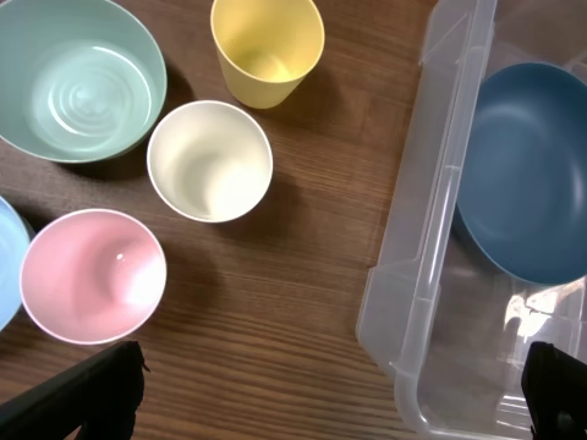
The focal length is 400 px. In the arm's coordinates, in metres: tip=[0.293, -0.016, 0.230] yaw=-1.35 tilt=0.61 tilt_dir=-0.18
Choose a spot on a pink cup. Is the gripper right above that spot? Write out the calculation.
Pink cup: at (94, 264)
Going straight down, the gripper lands at: (257, 289)
Gap right in the picture ≈ -0.121 m
Gap up in the picture ≈ 0.020 m
Picture right, in the arm's axes = (cos(yaw), sin(yaw)) = (cos(-1.35), sin(-1.35)) = (0.219, -0.976)
Picture up, in the arm's axes = (-sin(yaw), cos(yaw)) = (0.976, 0.219)
Move = gap right * picture right + gap up * picture up = -0.121 * (0.219, -0.976) + 0.020 * (0.976, 0.219) = (-0.007, 0.122) m
Goal = tip + move = (0.293, -0.016) + (-0.007, 0.122) = (0.286, 0.106) m
Distance to move = sqrt((-0.007)^2 + 0.122^2) = 0.122 m
Lined up (within 0.02 m)? 0.122 >= 0.02, so no
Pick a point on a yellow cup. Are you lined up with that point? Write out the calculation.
Yellow cup: at (268, 31)
Going straight down, the gripper lands at: (257, 289)
Gap right in the picture ≈ 0.001 m
Gap up in the picture ≈ 0.209 m
Picture right, in the arm's axes = (cos(yaw), sin(yaw)) = (cos(-1.35), sin(-1.35)) = (0.219, -0.976)
Picture up, in the arm's axes = (-sin(yaw), cos(yaw)) = (0.976, 0.219)
Move = gap right * picture right + gap up * picture up = 0.001 * (0.219, -0.976) + 0.209 * (0.976, 0.219) = (0.204, 0.045) m
Goal = tip + move = (0.293, -0.016) + (0.204, 0.045) = (0.497, 0.029) m
Distance to move = sqrt(0.204^2 + 0.045^2) = 0.209 m
Lined up (within 0.02 m)? 0.209 >= 0.02, so no
